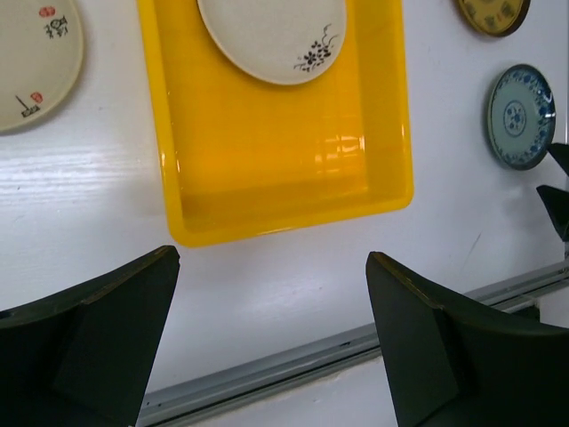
viewer distance to the point at (342, 225): 402 millimeters
the yellow plastic bin at (276, 222) observed depth: 303 millimeters
measured depth of the point at (512, 252): 538 millimeters
distance camera to the point at (275, 399): 377 millimeters
closest to lens, the point at (476, 402) or the point at (246, 253): the point at (476, 402)
